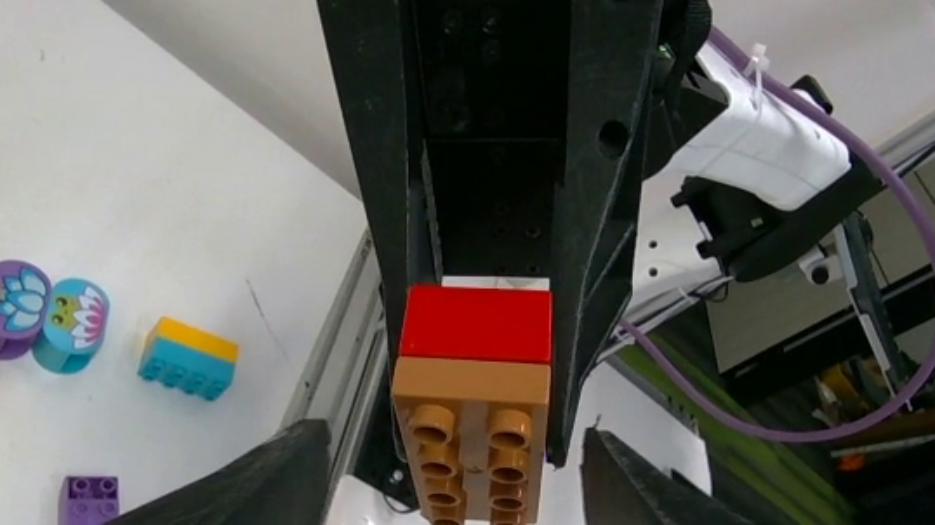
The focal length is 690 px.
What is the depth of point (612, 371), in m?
1.021
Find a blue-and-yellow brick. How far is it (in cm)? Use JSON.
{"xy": [190, 358], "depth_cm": 52.0}
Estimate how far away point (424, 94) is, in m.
0.188
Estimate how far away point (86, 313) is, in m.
0.480
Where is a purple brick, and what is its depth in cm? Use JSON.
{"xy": [89, 498], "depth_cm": 43.8}
